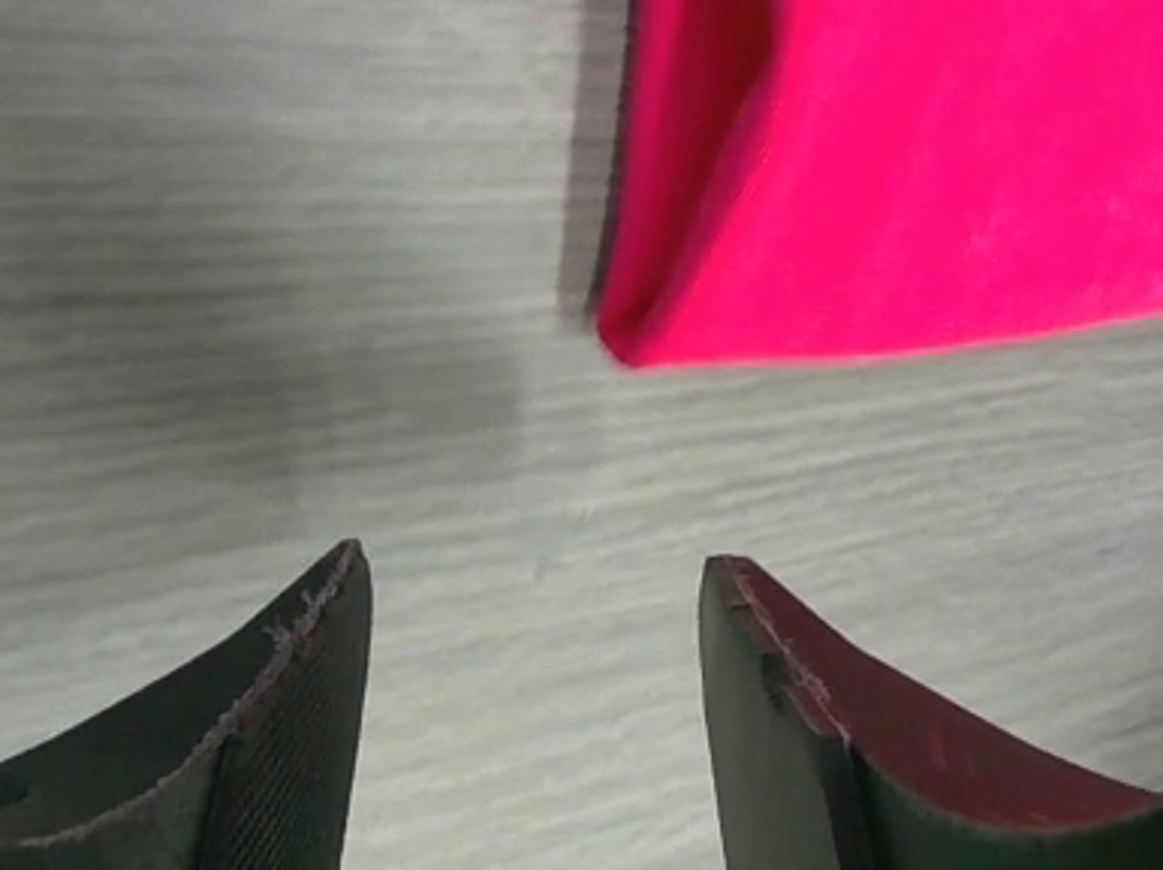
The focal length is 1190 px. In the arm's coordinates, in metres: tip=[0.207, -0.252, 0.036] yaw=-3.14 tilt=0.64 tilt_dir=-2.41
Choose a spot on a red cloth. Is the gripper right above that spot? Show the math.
Red cloth: at (1053, 19)
Going straight down, the gripper lands at: (458, 492)
Gap right in the image: about 0.084 m
Gap up in the image: about 0.062 m
Image right, in the arm's axes = (cos(yaw), sin(yaw)) = (cos(-3.14), sin(-3.14)) = (-1.000, -0.002)
Image up, in the arm's axes = (-sin(yaw), cos(yaw)) = (0.002, -1.000)
Move = gap right * image right + gap up * image up = 0.084 * (-1.000, -0.002) + 0.062 * (0.002, -1.000) = (-0.084, -0.062) m
Target = tip + move = (0.207, -0.252) + (-0.084, -0.062) = (0.123, -0.314) m
Length of the move = sqrt((-0.084)^2 + (-0.062)^2) = 0.104 m
Lined up (within 0.02 m)? 0.104 >= 0.02, so no
